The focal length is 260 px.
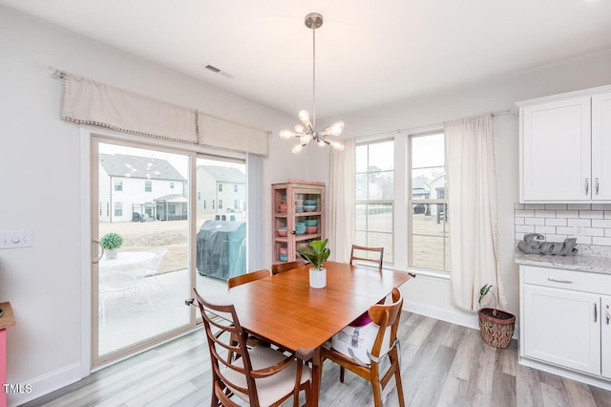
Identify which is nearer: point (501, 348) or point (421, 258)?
point (501, 348)

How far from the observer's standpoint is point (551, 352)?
2.24 metres

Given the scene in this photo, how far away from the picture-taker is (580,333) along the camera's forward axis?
2.13 meters

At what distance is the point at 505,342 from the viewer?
2615mm

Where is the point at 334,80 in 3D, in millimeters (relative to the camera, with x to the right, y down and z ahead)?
(335, -1413, 3033)

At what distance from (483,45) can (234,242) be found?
134 inches

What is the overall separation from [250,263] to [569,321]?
3222mm

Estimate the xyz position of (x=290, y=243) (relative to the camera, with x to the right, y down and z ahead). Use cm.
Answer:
(-21, 56, 371)

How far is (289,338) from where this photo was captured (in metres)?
1.29

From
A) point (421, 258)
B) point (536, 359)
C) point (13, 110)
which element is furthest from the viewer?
point (421, 258)

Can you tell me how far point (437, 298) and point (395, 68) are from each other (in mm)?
2794

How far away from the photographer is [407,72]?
9.26ft

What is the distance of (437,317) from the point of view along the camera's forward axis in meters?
3.34

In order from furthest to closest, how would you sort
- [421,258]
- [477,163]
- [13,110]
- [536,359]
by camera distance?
1. [421,258]
2. [477,163]
3. [536,359]
4. [13,110]

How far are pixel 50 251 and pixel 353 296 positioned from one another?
7.77 ft

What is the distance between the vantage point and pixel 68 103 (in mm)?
2100

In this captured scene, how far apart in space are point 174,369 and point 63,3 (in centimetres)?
296

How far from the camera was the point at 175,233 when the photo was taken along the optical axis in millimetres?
2898

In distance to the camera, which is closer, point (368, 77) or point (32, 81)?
point (32, 81)

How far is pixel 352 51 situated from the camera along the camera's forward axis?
7.99 ft

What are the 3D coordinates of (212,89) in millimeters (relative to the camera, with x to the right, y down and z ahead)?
(-1103, -1352, 3121)

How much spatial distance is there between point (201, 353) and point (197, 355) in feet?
0.15

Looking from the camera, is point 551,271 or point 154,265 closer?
point 551,271
